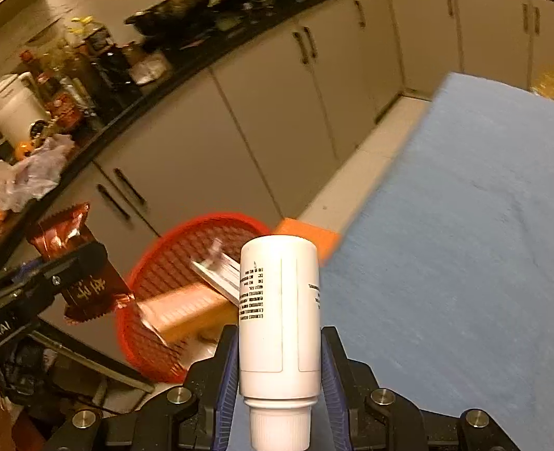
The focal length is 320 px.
Estimate how far from the lens the peach-coloured box near 184,309 is. No need to be exact. Tell me briefly.
That's 34 cm.
From where the camera stands, is pixel 295,60 or pixel 346,369 closer? Tell me briefly.
That's pixel 346,369.
Which is farther away in this picture, pixel 314,150 or pixel 36,272? Tell me briefly.
I think pixel 314,150.
the camera and pixel 32,103 less than 200 cm apart?
Yes
Identify the one closer to the camera: pixel 493,108 or pixel 340,399. Tell me briefly.
Going with pixel 340,399.
How far off is pixel 340,399 from the peach-coloured box near 184,309? No need to be exact. Tell me briefly.
approx 29 cm
So how far is pixel 314,150 from pixel 295,60? No need to be exact. Tell me briefly.
~38 cm
